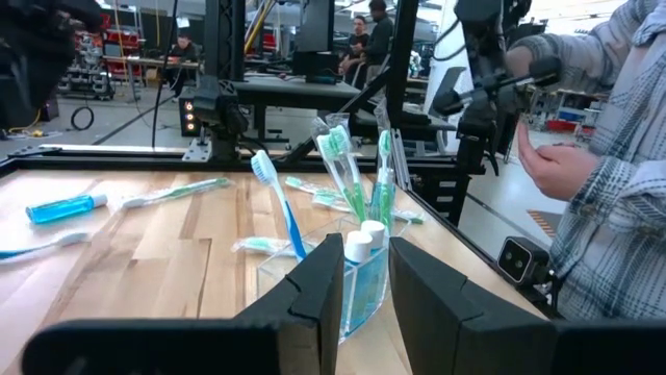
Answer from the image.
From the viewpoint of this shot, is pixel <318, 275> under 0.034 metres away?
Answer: No
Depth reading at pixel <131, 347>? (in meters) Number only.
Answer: 0.036
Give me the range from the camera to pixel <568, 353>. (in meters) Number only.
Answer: 0.036
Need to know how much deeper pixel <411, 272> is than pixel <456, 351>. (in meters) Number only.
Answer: 0.022
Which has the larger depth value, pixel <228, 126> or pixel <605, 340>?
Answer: pixel <228, 126>
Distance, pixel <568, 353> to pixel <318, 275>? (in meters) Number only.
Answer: 0.050
